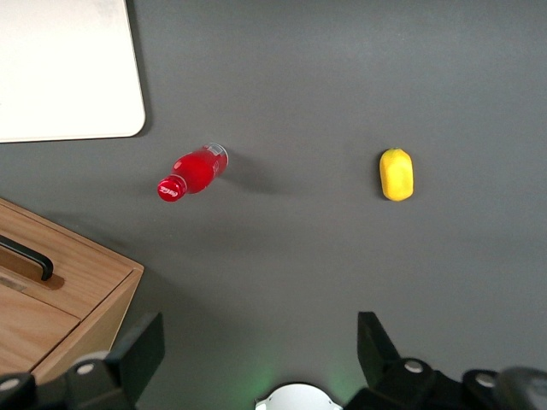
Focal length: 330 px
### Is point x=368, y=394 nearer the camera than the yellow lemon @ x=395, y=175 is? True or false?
true

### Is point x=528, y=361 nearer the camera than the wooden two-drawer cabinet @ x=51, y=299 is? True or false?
false

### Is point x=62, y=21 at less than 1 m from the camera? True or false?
true

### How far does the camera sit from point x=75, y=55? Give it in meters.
0.493 m

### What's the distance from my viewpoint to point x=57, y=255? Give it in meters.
0.529 m

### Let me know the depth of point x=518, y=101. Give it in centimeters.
48.0 cm

